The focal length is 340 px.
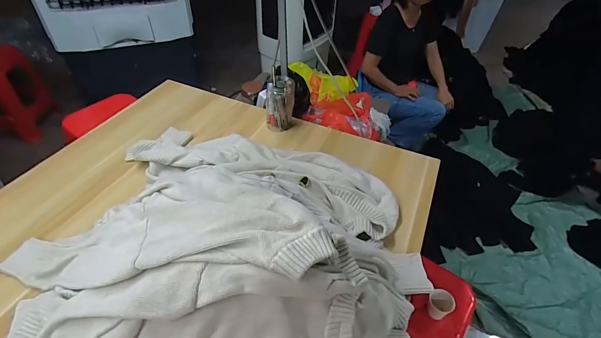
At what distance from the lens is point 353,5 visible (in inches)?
92.34

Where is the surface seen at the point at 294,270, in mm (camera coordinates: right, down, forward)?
(-7, 133, 444)

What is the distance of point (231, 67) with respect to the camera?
8.185 ft

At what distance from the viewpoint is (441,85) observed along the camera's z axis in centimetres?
186.7

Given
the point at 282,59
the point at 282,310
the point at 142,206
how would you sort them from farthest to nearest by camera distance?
the point at 282,59 → the point at 142,206 → the point at 282,310

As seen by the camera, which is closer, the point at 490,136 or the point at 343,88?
the point at 343,88

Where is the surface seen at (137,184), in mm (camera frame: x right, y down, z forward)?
(-445, 43, 918)

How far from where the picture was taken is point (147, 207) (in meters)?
0.547

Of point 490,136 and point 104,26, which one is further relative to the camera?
point 490,136

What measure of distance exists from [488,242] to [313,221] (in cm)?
145.9

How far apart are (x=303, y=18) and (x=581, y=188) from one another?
186.4cm

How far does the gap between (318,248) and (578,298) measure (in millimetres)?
1557

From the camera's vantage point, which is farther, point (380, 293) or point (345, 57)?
point (345, 57)

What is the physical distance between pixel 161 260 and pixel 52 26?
6.096 ft

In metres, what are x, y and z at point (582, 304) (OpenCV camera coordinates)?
(1.178, 0.567, 1.407)

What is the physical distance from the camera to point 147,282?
46.8 centimetres

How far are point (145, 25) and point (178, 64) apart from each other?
0.263 m

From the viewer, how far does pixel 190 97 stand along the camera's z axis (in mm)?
1162

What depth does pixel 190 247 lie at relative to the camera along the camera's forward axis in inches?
18.48

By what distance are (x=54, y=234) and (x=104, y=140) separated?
34.6cm

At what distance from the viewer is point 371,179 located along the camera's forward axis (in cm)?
86.0

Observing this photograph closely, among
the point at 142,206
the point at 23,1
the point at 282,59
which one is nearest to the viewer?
the point at 142,206

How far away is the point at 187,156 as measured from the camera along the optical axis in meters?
0.906
